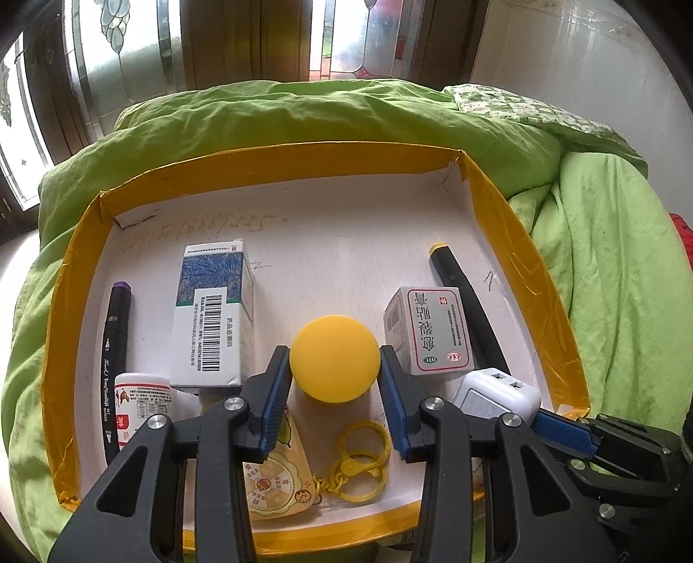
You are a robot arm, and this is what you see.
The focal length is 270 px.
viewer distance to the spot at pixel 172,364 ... 0.098 m.
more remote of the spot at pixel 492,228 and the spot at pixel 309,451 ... The spot at pixel 492,228.
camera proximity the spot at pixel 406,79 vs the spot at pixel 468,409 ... The spot at pixel 468,409.
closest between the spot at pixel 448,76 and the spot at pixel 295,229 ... The spot at pixel 295,229.
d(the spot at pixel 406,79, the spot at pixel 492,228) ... 0.872 m.
